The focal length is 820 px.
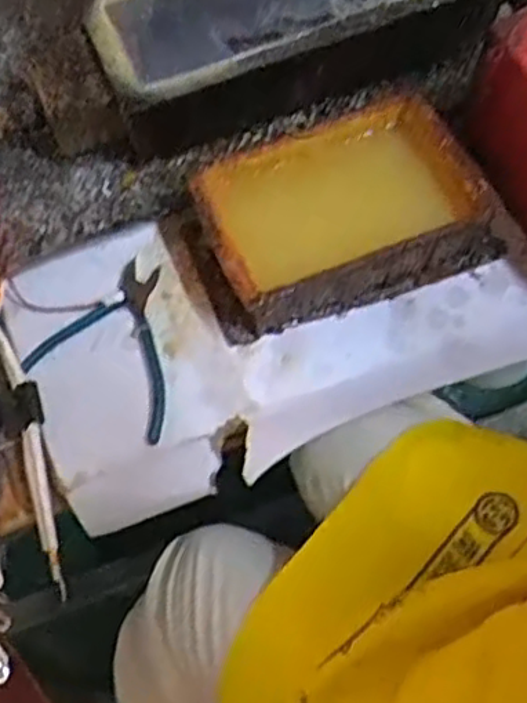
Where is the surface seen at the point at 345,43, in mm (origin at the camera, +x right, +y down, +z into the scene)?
(69, -260, 686)

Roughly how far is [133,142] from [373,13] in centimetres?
23.1

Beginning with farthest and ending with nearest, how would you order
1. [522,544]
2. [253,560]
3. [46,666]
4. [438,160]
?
1. [46,666]
2. [253,560]
3. [438,160]
4. [522,544]

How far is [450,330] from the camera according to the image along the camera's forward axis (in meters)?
0.635

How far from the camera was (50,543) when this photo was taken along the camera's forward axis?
1.967 ft

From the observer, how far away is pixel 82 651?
1.144 meters

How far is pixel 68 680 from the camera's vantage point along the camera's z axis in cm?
112.9

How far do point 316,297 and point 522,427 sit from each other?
0.884 m

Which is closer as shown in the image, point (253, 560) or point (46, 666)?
point (253, 560)

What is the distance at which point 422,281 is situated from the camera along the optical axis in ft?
2.249

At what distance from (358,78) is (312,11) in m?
0.085

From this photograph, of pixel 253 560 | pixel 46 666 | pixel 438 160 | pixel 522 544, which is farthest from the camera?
pixel 46 666

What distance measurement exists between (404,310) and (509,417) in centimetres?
81.1

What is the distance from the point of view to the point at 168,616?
0.666 meters

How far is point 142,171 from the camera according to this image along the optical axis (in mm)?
718

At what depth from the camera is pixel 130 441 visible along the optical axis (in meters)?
0.607

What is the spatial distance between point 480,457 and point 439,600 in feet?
0.365

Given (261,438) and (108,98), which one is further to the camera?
(108,98)

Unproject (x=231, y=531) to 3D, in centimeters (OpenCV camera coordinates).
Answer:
(-2.9, 16.0, 73.4)

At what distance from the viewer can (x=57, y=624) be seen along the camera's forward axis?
1.136m

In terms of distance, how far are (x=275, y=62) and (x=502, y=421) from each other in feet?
2.957

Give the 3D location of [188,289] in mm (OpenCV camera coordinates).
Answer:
(-62, -51, 666)
